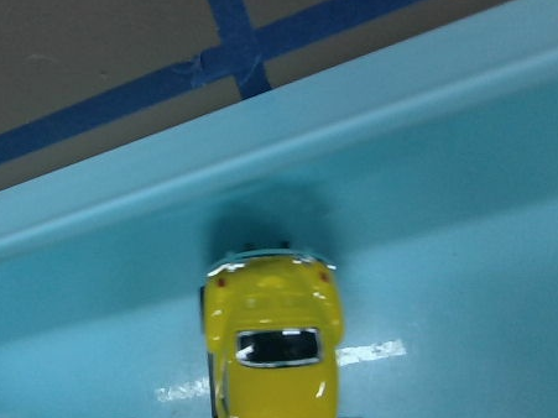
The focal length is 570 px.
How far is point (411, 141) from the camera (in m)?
0.18
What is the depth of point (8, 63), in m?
0.20
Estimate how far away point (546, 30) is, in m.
0.09
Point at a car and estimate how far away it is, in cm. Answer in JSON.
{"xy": [271, 307], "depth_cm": 16.7}
